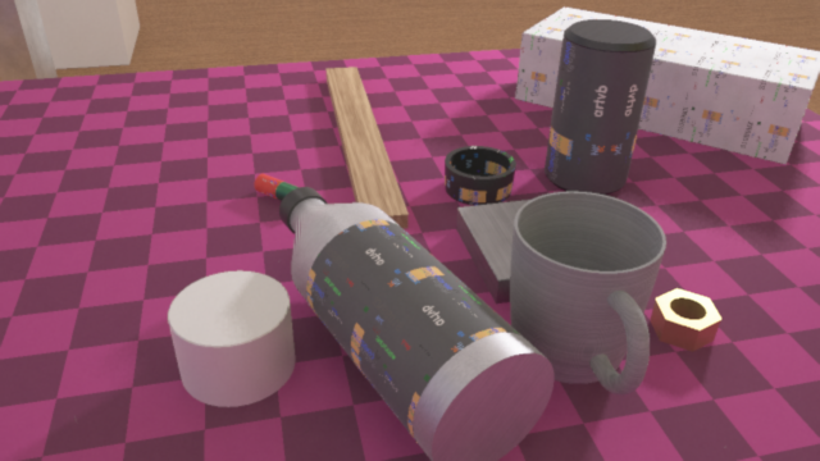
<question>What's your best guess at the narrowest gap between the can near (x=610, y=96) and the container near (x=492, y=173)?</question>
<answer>0.030 m</answer>
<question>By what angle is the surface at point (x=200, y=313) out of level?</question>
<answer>0 degrees</answer>
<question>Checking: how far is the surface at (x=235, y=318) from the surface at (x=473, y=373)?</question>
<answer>0.132 m</answer>
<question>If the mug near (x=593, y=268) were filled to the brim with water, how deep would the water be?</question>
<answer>0.078 m</answer>
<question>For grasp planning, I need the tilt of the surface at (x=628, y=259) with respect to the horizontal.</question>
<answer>86 degrees</answer>
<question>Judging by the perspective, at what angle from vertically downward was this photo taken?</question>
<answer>57 degrees</answer>
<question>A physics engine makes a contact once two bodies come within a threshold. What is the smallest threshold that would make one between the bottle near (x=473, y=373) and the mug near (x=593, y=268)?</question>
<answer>0.019 m</answer>
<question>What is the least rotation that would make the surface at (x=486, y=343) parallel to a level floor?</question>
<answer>0 degrees</answer>
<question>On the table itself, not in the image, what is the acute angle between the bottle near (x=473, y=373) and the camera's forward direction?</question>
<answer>33 degrees</answer>
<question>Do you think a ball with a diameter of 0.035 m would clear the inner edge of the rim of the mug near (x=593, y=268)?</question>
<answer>yes</answer>
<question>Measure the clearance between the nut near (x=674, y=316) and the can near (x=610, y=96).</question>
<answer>0.135 m</answer>
